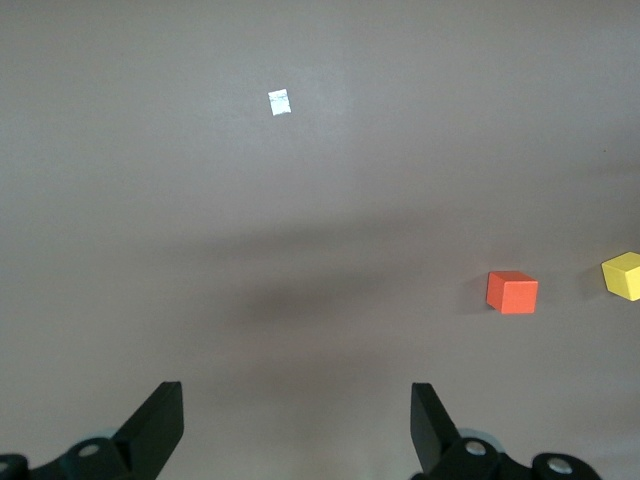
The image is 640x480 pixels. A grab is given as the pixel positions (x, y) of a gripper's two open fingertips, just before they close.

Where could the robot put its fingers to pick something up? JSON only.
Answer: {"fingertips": [[508, 318], [512, 261]]}

